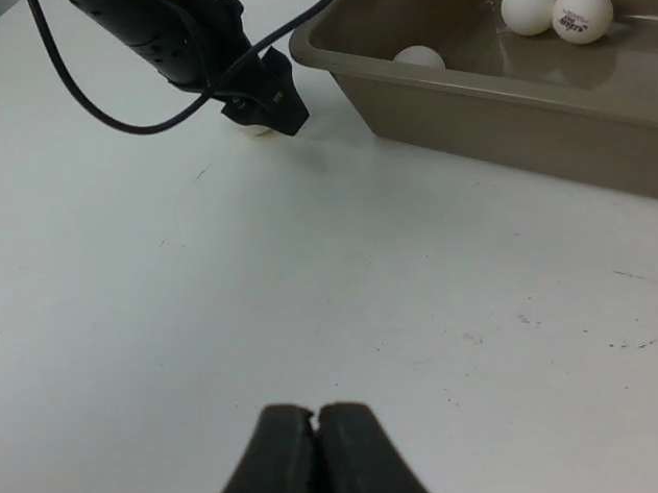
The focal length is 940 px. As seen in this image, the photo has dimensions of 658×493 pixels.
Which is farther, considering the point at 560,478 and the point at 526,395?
the point at 526,395

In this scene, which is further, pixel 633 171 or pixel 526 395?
pixel 633 171

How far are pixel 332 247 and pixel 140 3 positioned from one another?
19.1 cm

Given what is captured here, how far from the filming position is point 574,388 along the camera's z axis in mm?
486

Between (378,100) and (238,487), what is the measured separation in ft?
1.774

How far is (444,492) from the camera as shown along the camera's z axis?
465mm

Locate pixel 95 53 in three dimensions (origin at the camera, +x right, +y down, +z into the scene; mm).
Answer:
(-219, -181, 873)

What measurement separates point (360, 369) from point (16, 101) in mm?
485

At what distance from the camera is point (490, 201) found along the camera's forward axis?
0.595m

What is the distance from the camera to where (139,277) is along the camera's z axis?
63.5cm

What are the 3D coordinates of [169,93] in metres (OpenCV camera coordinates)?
(-0.135, -0.130, 0.790)

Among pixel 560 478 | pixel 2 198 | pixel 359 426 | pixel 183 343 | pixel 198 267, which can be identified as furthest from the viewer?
pixel 2 198

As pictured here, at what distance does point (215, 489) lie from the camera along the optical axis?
501 millimetres

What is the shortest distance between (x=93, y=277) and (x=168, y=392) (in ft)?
0.430

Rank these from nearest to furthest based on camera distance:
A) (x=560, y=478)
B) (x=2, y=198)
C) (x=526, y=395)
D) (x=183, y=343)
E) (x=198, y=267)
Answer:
(x=560, y=478)
(x=526, y=395)
(x=183, y=343)
(x=198, y=267)
(x=2, y=198)

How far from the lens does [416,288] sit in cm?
56.1

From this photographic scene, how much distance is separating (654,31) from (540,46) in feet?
0.251

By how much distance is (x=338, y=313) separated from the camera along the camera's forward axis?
0.565m

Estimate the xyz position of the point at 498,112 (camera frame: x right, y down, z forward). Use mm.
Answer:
(99, -78, 555)

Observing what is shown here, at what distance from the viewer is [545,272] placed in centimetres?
54.4

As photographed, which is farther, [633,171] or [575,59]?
[575,59]

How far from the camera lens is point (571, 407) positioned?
479 millimetres

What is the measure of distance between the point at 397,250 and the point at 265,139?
0.171 m
